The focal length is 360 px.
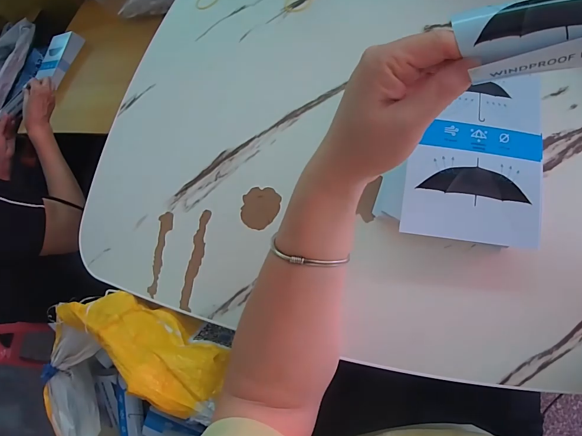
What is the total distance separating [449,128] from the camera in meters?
0.29

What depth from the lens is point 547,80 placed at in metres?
0.29

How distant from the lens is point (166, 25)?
461 millimetres

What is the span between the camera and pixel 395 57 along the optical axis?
17.2 centimetres

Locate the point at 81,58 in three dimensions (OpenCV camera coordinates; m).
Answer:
(-0.603, -0.437, 0.817)

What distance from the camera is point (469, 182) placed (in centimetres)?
27.5

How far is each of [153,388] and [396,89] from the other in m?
0.30

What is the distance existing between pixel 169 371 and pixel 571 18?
1.281ft

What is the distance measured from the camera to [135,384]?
10.78 inches

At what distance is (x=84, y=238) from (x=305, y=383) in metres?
0.33

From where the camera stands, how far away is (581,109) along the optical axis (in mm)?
275

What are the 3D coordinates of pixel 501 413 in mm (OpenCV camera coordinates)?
(241, 236, 331)

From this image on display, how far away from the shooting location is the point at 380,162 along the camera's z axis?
0.639ft

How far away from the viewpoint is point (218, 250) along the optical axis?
13.91 inches

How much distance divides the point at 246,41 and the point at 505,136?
0.31 meters

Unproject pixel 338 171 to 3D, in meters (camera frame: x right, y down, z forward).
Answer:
(0.027, -0.027, 0.208)
